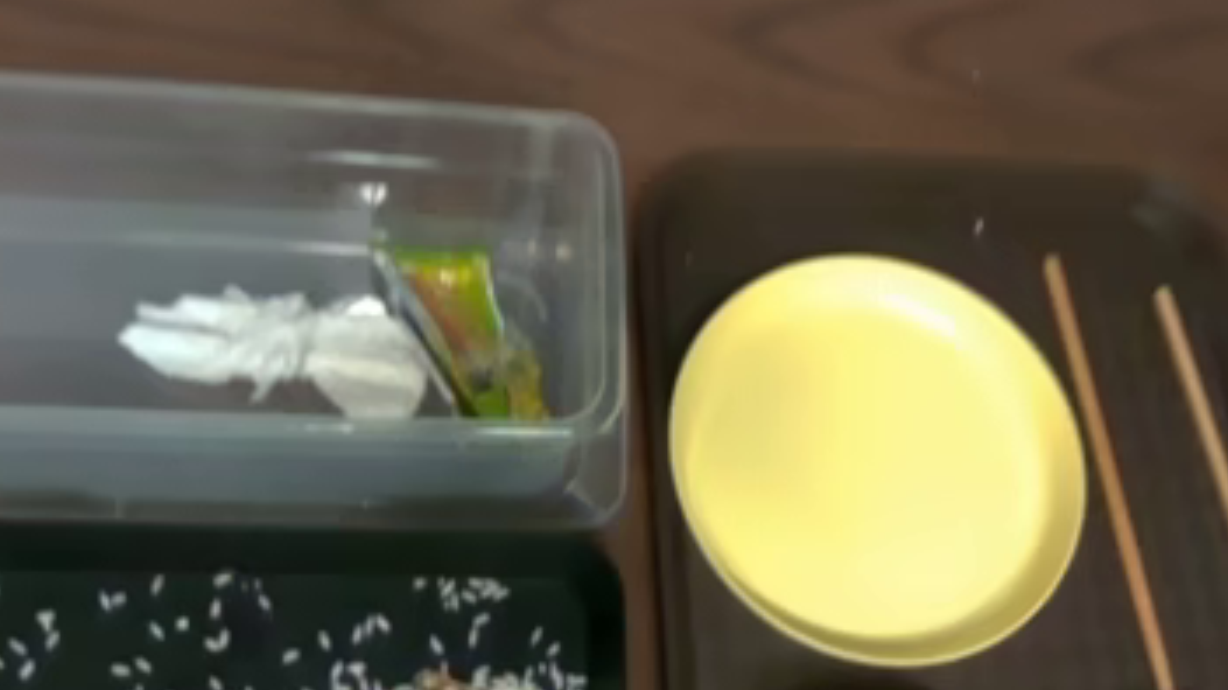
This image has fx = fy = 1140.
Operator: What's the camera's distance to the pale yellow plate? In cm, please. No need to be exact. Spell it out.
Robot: Fifty-one centimetres.
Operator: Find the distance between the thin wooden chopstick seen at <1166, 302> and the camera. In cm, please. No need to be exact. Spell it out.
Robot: Fifty-six centimetres.
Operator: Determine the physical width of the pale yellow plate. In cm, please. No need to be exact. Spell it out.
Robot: Eighteen centimetres.
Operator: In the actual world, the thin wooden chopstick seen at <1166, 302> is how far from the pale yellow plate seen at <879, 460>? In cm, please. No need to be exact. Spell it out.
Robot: Eighteen centimetres.
